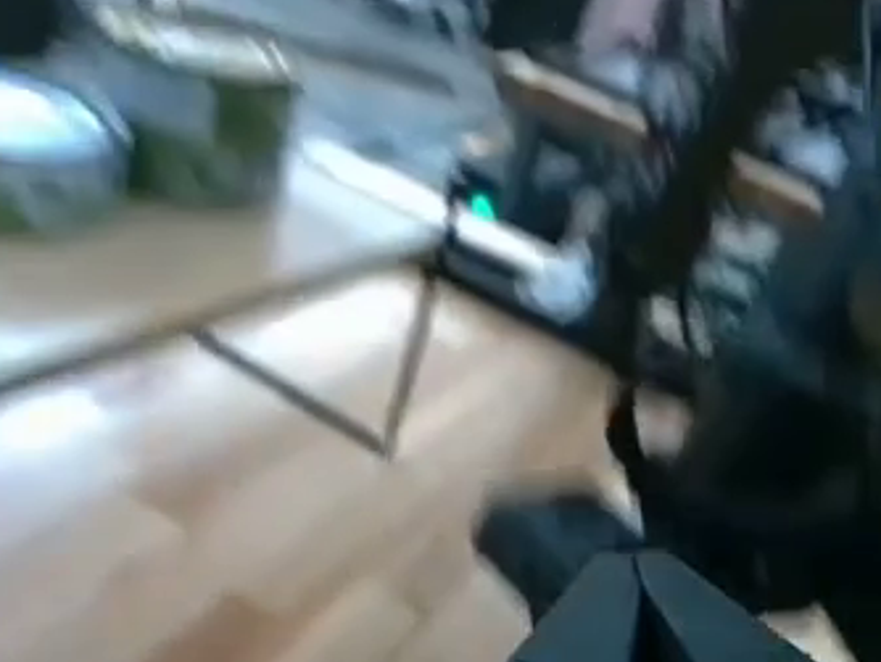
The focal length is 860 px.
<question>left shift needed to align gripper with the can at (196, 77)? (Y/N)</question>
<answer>Y.</answer>
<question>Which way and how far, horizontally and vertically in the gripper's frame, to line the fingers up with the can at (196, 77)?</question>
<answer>Left 15.9 cm, up 7.8 cm.</answer>
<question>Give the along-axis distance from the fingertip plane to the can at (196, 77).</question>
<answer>27.7 cm.</answer>
